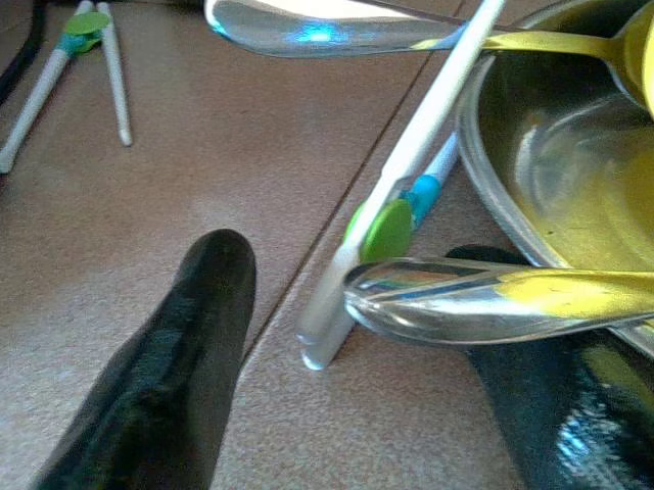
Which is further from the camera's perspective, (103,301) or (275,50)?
(103,301)

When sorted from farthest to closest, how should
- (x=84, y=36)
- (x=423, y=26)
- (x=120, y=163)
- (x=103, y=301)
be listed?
(x=84, y=36) → (x=120, y=163) → (x=103, y=301) → (x=423, y=26)

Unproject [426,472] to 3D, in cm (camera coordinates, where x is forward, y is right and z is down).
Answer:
(9.0, 2.2, 5.0)

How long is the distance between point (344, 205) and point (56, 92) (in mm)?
177

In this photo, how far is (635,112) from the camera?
131 millimetres

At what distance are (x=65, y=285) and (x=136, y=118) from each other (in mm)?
89

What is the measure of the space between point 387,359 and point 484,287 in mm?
46

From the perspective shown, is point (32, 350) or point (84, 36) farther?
point (84, 36)

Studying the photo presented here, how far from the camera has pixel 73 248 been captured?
0.148 meters

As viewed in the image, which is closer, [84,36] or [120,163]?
[120,163]

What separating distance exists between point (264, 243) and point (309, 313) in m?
0.035

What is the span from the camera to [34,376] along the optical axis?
0.120 m

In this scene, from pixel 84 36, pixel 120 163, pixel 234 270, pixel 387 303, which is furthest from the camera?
pixel 84 36

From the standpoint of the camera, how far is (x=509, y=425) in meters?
0.077

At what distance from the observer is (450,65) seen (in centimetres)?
11.2

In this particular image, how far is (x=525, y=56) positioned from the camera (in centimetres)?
12.3

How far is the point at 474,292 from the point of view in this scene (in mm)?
67

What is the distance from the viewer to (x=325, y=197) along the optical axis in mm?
144

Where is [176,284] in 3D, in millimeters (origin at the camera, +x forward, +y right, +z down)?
(80, -29, 8)

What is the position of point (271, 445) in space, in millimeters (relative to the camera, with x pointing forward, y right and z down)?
(99, -14, 48)

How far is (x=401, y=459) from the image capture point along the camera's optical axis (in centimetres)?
9.3

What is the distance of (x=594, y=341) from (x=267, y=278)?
0.088 meters

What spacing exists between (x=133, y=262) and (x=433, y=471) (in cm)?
11.1
